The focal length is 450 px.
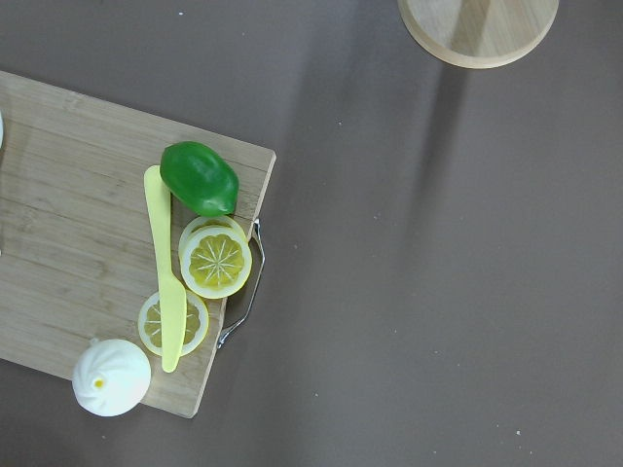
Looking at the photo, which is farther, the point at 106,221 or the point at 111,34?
the point at 111,34

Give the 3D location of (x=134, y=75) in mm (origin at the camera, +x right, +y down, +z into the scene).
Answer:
(-163, -144, 413)

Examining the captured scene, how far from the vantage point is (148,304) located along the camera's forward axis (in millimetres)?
377

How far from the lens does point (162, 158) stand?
0.359m

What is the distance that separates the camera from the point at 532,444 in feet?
1.262

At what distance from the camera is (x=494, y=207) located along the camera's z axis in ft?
1.317

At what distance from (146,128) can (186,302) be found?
15.6 centimetres

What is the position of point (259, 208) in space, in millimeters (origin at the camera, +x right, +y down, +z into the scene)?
(-47, -21, 399)

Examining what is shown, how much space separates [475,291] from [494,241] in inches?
1.87

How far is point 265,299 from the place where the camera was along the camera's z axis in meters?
0.396

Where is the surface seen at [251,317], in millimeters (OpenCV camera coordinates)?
(-54, 75, 395)

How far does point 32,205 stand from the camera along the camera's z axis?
389 millimetres

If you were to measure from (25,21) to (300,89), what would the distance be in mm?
265

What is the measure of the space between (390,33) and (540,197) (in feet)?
0.662

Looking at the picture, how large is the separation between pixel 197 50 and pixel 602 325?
1.439ft

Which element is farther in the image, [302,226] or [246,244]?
[302,226]

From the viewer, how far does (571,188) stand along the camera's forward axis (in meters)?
0.403

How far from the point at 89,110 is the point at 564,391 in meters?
0.482

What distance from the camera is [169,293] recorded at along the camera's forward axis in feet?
1.226

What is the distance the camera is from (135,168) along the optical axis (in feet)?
1.285
